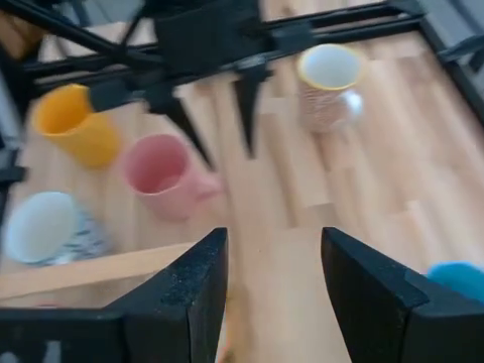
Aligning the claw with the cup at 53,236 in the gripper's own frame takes 21.6 centimeters to the left and 11.8 centimeters down.
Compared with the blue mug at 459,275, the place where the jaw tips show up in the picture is higher.
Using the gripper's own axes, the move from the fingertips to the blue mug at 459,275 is 19.4 centimeters to the right, 14.0 centimeters down and 17.0 centimeters forward.
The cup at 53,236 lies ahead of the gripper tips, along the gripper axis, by 20.6 centimeters.
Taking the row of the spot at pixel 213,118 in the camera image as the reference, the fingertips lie below it.
